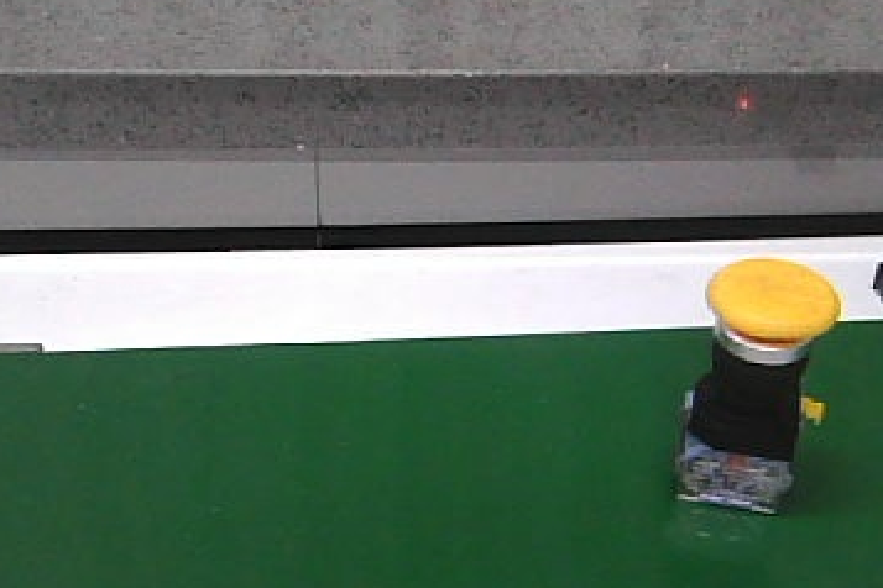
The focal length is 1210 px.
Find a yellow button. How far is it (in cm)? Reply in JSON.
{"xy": [775, 300], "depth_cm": 36.1}
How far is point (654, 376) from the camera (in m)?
0.44
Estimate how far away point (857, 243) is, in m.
0.65
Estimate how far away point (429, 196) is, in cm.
62.7
